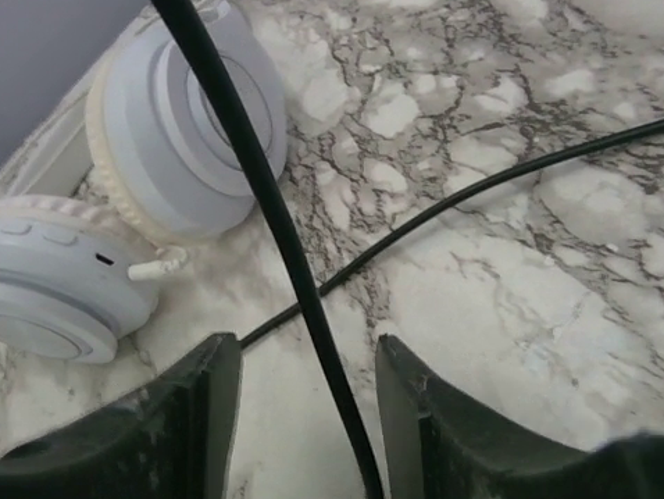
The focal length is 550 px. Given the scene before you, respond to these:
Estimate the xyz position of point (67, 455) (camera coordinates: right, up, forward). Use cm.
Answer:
(-3.4, -2.7, 6.8)

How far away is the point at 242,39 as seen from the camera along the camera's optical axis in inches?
9.27

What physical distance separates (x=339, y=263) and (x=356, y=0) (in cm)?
15.4

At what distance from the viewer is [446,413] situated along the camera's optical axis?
0.088 m

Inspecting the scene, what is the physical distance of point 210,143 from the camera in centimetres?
20.0

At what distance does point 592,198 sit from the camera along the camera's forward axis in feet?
0.554

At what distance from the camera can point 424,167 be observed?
20.8cm

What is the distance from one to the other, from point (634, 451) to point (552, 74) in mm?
193

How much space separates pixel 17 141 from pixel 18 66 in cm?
6.5

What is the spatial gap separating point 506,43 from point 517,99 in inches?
1.20

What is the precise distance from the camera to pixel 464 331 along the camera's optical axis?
16.8 centimetres

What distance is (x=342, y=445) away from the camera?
0.556 feet

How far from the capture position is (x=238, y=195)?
0.218 m

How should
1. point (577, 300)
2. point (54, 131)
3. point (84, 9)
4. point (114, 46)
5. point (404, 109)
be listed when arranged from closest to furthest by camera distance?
point (577, 300), point (404, 109), point (54, 131), point (114, 46), point (84, 9)

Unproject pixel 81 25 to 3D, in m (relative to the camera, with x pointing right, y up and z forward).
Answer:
(-0.210, 0.187, 0.459)

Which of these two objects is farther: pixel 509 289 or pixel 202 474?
pixel 509 289

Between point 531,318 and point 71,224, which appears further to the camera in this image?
point 71,224

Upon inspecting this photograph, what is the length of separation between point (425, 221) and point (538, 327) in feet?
0.172

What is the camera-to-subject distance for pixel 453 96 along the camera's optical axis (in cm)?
21.8

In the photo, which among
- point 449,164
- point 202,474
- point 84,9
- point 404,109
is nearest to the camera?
point 202,474

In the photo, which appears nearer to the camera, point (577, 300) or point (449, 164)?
point (577, 300)

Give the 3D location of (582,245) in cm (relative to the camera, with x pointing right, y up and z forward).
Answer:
(7.5, 0.1, 16.3)

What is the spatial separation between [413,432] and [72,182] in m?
0.318
